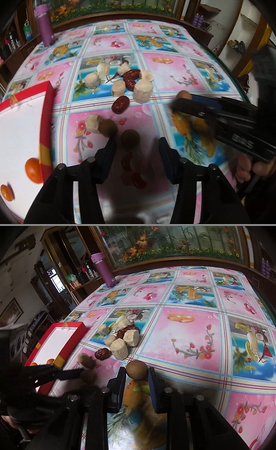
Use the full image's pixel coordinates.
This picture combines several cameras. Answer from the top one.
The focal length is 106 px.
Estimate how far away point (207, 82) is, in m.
0.212
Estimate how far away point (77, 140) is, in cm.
12.0
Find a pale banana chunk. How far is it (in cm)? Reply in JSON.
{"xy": [92, 124], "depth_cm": 11.4}
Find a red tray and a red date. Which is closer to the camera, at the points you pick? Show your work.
Red tray: pixel (46, 107), depth ≈ 11.0 cm
Red date: pixel (120, 104), depth ≈ 13.7 cm
Compare the depths: 11.0 < 13.7
Answer: red tray
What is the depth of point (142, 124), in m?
0.141
